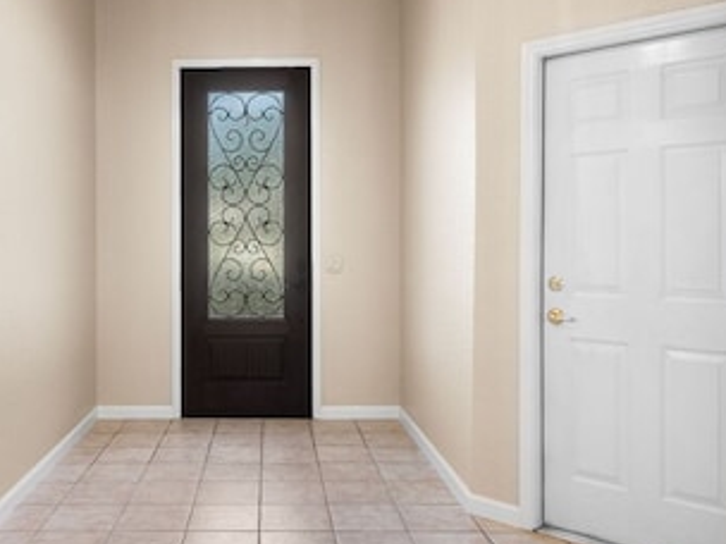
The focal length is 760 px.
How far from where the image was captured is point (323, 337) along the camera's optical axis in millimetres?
5122

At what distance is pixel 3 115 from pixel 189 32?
2011 millimetres

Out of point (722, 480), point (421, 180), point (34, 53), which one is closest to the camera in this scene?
point (722, 480)

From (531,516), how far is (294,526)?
0.99 metres

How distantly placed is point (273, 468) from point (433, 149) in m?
1.93

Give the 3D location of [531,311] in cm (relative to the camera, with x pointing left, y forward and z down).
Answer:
(-68, 330, 16)

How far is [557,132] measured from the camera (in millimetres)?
3240

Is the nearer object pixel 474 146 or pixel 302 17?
pixel 474 146

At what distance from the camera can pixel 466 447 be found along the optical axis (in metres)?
3.60

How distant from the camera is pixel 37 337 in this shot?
3632 mm

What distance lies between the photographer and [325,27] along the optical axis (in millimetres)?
5014

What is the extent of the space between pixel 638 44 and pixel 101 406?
3.85 meters

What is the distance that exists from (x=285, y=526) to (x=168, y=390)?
2043 mm

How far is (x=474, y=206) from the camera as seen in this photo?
3.46m

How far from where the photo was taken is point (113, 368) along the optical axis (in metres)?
4.98

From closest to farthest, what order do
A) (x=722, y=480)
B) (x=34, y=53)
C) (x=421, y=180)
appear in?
(x=722, y=480) < (x=34, y=53) < (x=421, y=180)

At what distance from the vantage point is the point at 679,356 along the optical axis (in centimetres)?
299

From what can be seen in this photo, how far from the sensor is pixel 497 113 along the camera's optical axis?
11.0 ft

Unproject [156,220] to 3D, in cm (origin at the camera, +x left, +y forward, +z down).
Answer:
(139, 495, -35)

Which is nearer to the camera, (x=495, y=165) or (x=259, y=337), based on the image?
(x=495, y=165)

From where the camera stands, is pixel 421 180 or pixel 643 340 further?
pixel 421 180

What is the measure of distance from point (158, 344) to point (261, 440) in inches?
39.1

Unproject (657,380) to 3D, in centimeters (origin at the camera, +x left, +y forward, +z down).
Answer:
(-108, 304, 40)
